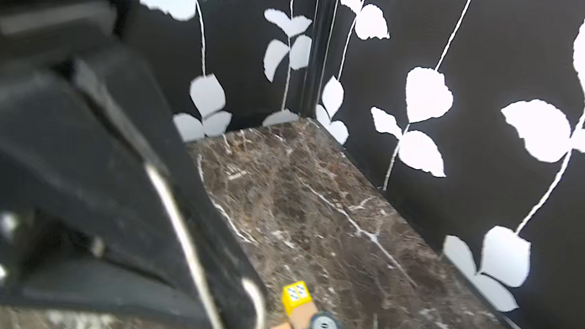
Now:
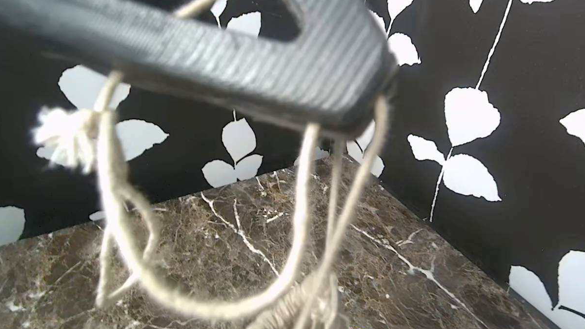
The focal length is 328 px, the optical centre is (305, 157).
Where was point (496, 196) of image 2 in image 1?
[442, 173]
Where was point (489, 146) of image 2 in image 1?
[440, 126]
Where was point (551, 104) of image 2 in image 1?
[496, 93]
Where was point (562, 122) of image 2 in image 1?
[503, 111]
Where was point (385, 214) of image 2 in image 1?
[343, 180]
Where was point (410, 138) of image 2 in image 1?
[373, 110]
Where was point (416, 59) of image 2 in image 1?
[385, 33]
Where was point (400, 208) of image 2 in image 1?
[357, 176]
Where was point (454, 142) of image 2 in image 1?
[411, 119]
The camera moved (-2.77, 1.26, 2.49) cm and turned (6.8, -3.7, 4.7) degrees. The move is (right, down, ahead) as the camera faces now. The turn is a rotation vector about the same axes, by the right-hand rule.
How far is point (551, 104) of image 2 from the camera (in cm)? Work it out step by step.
Match in image 1: (496, 93)
Lens distortion: small
With the camera's turn undone = (496, 93) rotated by (-6.8, 3.7, -4.7) degrees = (517, 114)
Parallax in x = 517 - 551 = -34 px
Pixels from centre = 517 - 305 = 212 px
Depth = (focal length × move right - pixels from centre × move ahead) / parallax = (328 × (-2.77) - 212 × 2.49) / (-34) = (-908.56 - 527.88) / (-34) = -1436.44 / (-34) = 42.2 cm
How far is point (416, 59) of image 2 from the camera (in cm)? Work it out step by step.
Match in image 1: (385, 33)
Lens distortion: small, but non-square pixels can throw off triangulation
Estimated depth ≈ 60.2 cm
